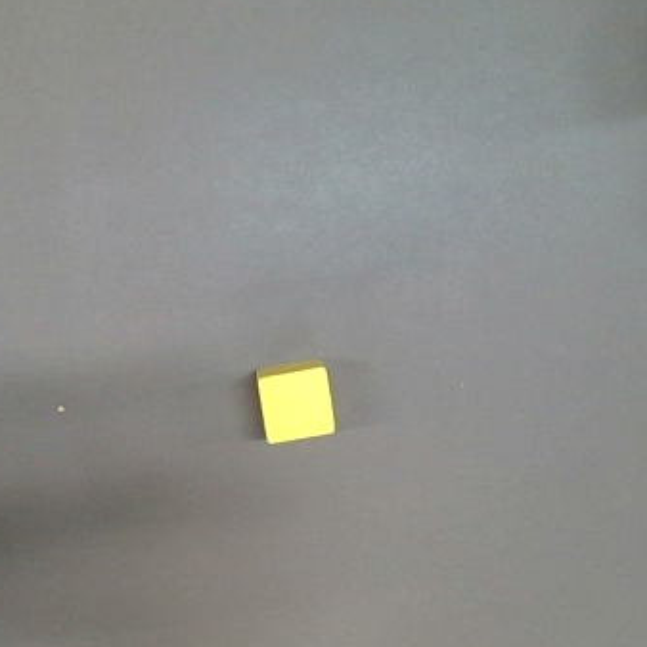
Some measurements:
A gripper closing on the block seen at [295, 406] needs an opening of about 53 millimeters.
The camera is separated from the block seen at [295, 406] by 535 millimeters.
